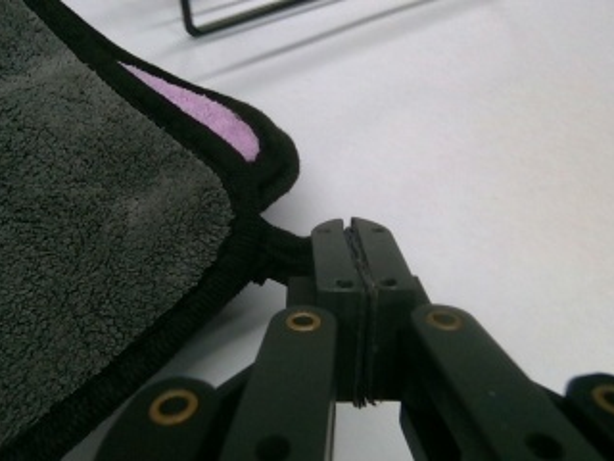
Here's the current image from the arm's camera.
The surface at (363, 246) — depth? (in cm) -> Maybe 9.5cm.
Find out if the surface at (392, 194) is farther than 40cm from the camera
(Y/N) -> N.
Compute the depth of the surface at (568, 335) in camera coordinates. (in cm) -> Depth: 15.5cm.
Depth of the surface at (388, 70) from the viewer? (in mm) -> It's roughly 203mm from the lens.
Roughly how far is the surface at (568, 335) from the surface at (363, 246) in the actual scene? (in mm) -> Straight line: 110mm.
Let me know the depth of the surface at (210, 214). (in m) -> Its depth is about 0.111m.
